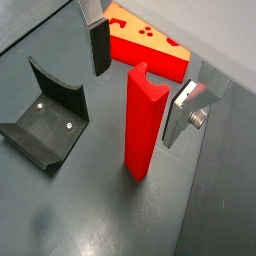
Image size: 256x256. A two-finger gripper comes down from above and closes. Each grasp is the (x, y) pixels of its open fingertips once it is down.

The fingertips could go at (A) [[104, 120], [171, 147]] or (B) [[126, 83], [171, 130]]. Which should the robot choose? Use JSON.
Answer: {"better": "B", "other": "slips"}

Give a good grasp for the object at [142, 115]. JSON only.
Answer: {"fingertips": [[124, 83], [169, 134]]}

